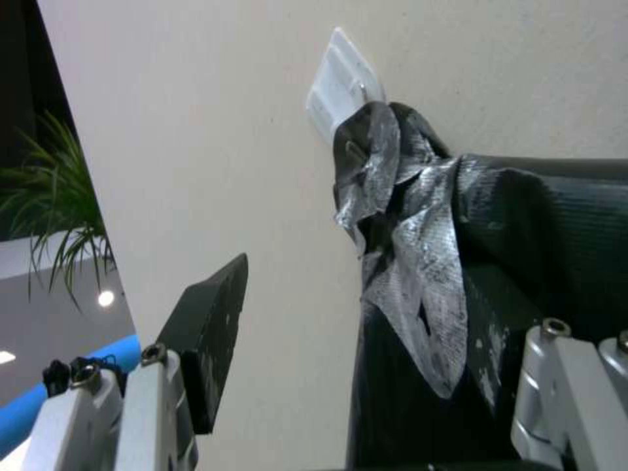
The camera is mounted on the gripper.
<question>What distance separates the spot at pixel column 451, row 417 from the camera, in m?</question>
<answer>The z-distance from the camera to the spot at pixel column 451, row 417 is 0.152m.</answer>
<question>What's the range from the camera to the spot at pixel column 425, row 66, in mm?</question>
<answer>The spot at pixel column 425, row 66 sits 158mm from the camera.</answer>
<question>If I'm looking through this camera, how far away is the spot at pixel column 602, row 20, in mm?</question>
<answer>The z-distance from the camera to the spot at pixel column 602, row 20 is 112mm.</answer>
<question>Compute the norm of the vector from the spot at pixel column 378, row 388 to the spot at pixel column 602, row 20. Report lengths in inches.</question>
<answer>The estimated distance from the spot at pixel column 602, row 20 to the spot at pixel column 378, row 388 is 5.9in.</answer>
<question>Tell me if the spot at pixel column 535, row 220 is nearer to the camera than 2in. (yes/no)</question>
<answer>No</answer>
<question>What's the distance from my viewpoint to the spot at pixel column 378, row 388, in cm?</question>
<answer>Measured from the camera, the spot at pixel column 378, row 388 is 17.2cm away.</answer>
